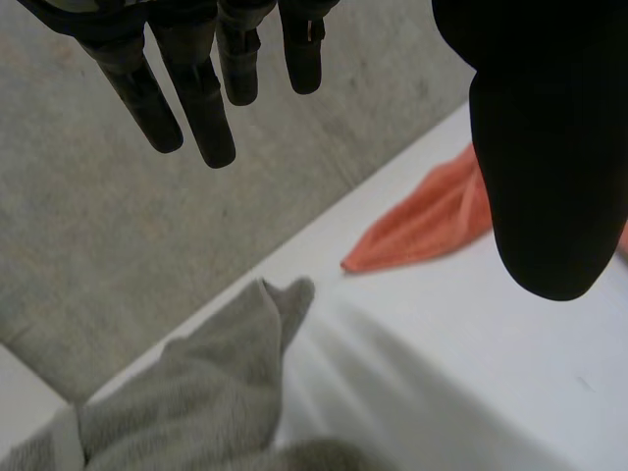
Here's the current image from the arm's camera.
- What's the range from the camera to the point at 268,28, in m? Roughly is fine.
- Approximately 0.61 m.
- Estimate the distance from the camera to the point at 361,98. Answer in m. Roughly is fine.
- 0.67 m, roughly.
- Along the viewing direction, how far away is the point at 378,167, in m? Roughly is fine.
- 0.70 m or so.
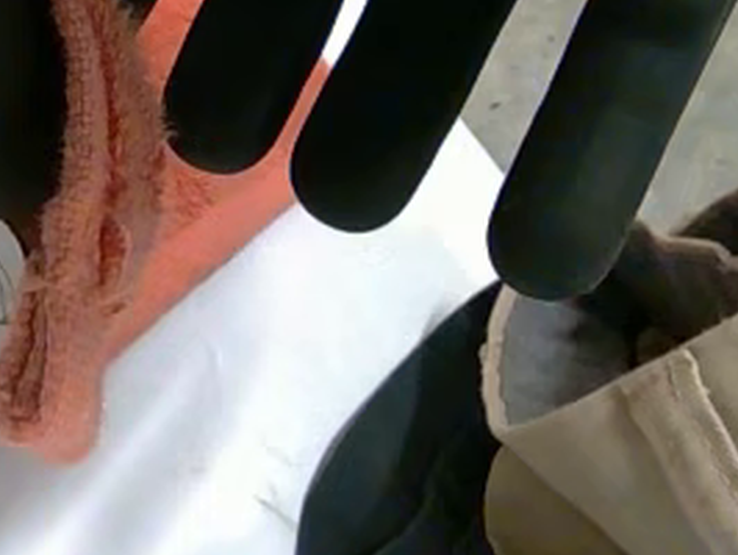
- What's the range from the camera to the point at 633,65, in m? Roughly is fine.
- Approximately 0.12 m.
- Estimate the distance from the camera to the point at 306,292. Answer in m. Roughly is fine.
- 0.32 m, roughly.
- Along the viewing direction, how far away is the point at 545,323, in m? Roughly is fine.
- 0.32 m or so.
